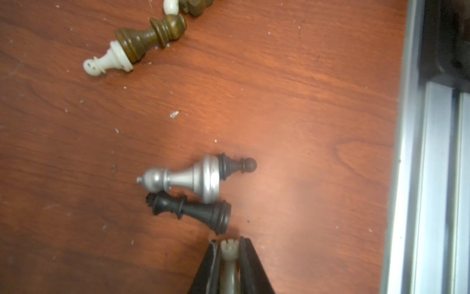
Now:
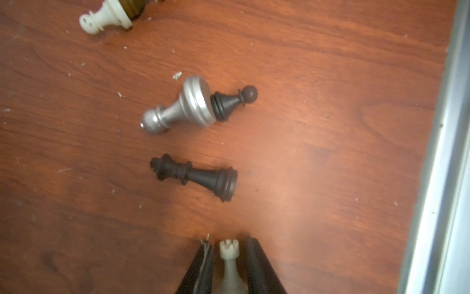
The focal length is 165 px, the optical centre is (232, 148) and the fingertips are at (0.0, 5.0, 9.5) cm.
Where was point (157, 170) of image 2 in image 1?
[153, 205]
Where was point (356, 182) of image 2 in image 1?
[335, 211]
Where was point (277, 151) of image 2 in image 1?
[266, 184]
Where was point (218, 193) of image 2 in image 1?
[213, 226]
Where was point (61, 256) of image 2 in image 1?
out of view
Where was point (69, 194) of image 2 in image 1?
[55, 232]
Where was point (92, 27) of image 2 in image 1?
[95, 70]
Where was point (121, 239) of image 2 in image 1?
[109, 279]
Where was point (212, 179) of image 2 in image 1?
[208, 213]
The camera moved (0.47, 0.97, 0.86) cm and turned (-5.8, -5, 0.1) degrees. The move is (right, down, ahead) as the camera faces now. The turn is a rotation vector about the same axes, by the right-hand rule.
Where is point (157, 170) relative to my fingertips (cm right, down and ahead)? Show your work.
Match in image 1: (153, 205)
Lens distortion: small, but non-square pixels can throw off triangulation
Estimated depth ≈ 9.2 cm
Right of the camera = (x - centre x) × depth / focal length = (157 - 232) × 9.2 / 165 = -4.2 cm
Down from the camera = (y - centre y) × depth / focal length = (170 - 148) × 9.2 / 165 = 1.2 cm
Offset = (right, down, depth) - fingertips = (-4.2, 1.2, 9.2) - (0.0, 5.0, 9.5) = (-4.2, -3.8, -0.3) cm
Between the fingers? no
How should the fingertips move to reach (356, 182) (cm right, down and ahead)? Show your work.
Match in image 1: (335, 211)
Lens distortion: small
Corrected for the turn = (335, 211) rotated by (5.8, 5, -0.1) degrees = (352, 195)
Disparity in y = 195 - 182 = 13 px
Pixels from centre = 195 - 148 = 47 px
Depth = (focal length × move down - pixels from centre × move ahead) / disparity = (165 × 0.97 - 47 × 0.86) / 13 = (160.05 - 40.42) / 13 = 119.63 / 13 = 9.2 cm
Right of the camera = (x - centre x) × depth / focal length = (356 - 232) × 9.2 / 165 = 6.9 cm
Down from the camera = (y - centre y) × depth / focal length = (182 - 148) × 9.2 / 165 = 1.9 cm
Offset = (right, down, depth) - fingertips = (6.9, 1.9, 9.2) - (0.0, 5.0, 9.5) = (6.9, -3.1, -0.3) cm
Between the fingers? no
